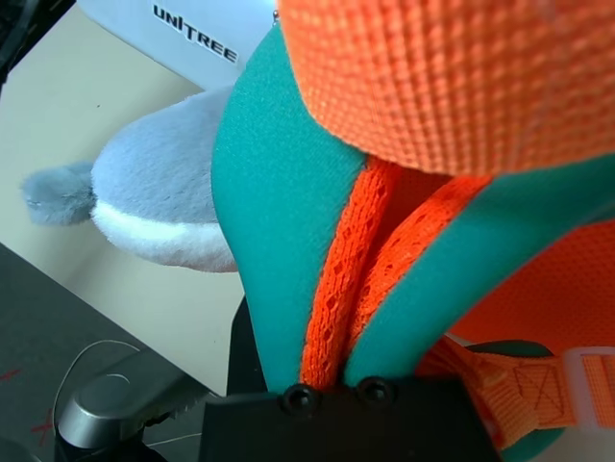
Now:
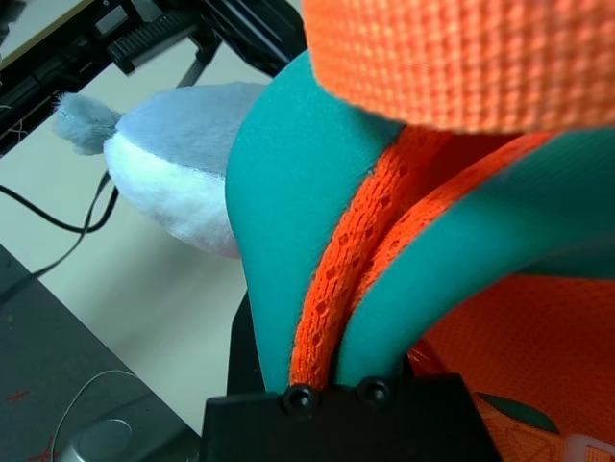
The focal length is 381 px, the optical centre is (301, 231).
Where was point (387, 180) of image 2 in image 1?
moved
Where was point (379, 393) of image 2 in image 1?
on the gripper
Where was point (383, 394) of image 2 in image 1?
on the gripper
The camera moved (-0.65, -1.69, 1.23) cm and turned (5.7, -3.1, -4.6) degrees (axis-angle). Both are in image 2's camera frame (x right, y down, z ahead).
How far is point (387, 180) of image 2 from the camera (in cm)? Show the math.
In image 1: it moved, so can't triangulate
Estimated depth ≈ 5.8 cm
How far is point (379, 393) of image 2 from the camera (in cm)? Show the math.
In image 1: it moves with the camera, so can't triangulate
Estimated depth ≈ 6.8 cm
